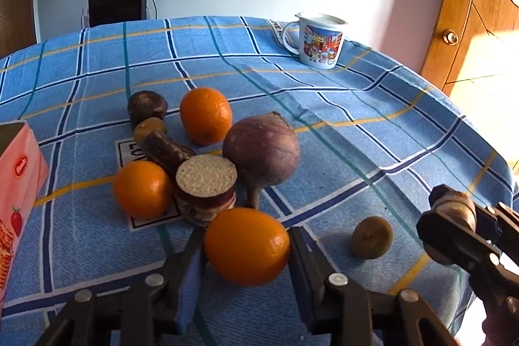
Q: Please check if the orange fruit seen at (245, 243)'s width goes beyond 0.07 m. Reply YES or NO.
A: NO
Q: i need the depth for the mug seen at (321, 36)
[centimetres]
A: The depth is 36.9 cm.
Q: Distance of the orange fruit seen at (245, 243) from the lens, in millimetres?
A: Somewhere near 97 mm.
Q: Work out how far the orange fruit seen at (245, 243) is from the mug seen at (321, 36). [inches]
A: Estimated: 15.9 in.
